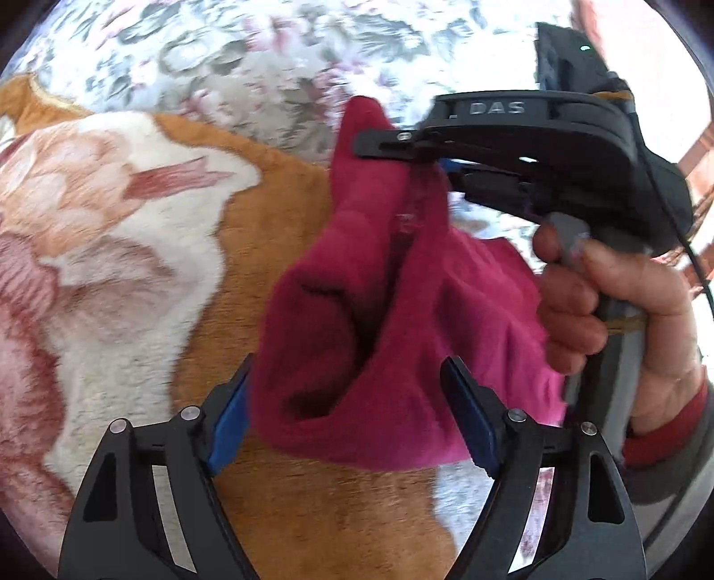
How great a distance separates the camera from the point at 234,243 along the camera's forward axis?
0.521 ft

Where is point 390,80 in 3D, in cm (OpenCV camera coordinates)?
(3.9, -22.1, 22.4)

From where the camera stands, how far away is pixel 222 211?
6.57 inches

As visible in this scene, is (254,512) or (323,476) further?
(323,476)

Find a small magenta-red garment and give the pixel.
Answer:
(393,321)

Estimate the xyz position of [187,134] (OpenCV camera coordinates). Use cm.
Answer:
(-15.1, -14.3, 18.5)

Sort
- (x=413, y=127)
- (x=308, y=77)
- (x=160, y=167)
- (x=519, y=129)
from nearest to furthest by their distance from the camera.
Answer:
(x=519, y=129)
(x=160, y=167)
(x=308, y=77)
(x=413, y=127)

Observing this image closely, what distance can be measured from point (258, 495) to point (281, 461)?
0.82 inches

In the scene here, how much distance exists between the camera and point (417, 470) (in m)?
0.134

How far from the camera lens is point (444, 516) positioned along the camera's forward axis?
0.399 ft

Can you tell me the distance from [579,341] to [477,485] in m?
0.128

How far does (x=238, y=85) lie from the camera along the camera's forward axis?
19.3cm

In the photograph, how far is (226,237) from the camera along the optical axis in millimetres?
158

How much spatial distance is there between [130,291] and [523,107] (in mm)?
182

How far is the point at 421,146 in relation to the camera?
0.387 ft

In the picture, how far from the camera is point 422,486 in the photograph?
0.426 ft

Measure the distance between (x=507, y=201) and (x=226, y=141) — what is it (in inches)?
9.47

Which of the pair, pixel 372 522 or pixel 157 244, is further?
pixel 157 244
